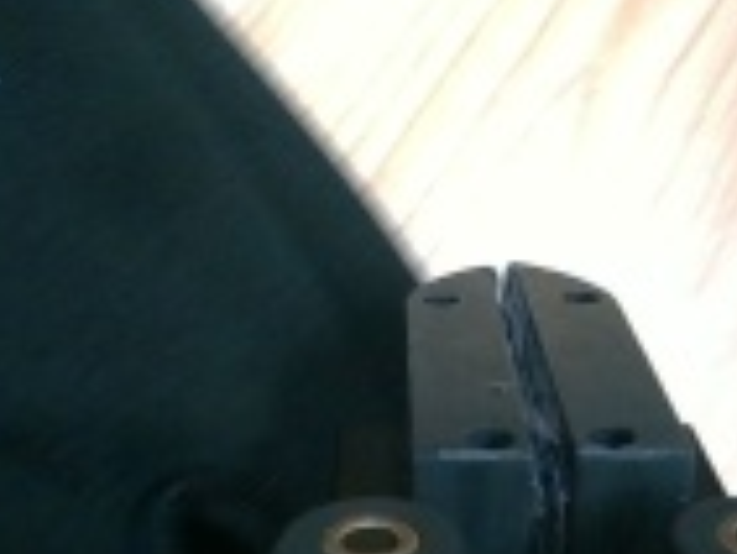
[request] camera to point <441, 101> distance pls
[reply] 13.7 cm
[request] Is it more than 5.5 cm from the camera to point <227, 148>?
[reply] yes
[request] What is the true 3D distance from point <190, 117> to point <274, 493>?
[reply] 3.8 cm
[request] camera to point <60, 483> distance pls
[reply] 9.6 cm
